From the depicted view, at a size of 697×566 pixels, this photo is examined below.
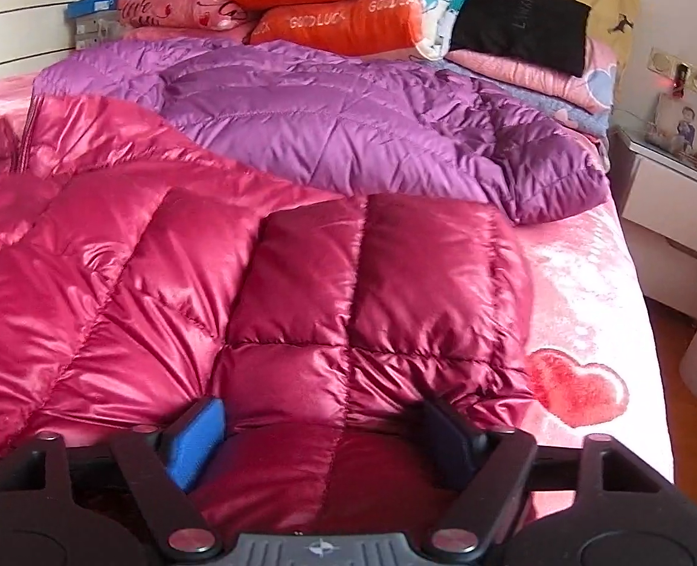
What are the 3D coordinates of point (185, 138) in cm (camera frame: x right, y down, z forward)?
(-9.1, -8.3, 23.4)

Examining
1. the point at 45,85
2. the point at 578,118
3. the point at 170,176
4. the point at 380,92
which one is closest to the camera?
the point at 170,176

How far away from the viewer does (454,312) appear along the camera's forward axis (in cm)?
14.2

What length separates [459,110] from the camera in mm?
404

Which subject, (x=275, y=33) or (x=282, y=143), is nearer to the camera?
(x=282, y=143)

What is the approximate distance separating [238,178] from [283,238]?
0.064 metres

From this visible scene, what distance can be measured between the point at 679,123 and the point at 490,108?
1.245 m

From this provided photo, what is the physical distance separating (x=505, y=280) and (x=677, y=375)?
1.133 meters

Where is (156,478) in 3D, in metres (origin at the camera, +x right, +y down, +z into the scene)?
(-0.035, 0.035, 0.070)

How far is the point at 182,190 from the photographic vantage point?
0.187m

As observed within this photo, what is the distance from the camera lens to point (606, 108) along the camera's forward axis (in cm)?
93.1

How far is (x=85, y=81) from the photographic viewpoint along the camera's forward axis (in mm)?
278

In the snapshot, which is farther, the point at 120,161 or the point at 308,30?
the point at 308,30

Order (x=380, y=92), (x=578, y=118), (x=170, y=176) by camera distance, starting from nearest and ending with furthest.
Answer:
1. (x=170, y=176)
2. (x=380, y=92)
3. (x=578, y=118)

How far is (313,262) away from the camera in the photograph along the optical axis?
160mm

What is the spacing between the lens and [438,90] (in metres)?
0.419

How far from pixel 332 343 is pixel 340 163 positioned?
17.4 centimetres

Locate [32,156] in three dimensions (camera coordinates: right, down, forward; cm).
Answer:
(-15.9, -6.7, 18.1)

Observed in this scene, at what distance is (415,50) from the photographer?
3.135 ft

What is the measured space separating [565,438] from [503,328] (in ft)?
0.189

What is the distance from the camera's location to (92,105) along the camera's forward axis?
200 millimetres

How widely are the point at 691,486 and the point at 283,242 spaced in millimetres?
946
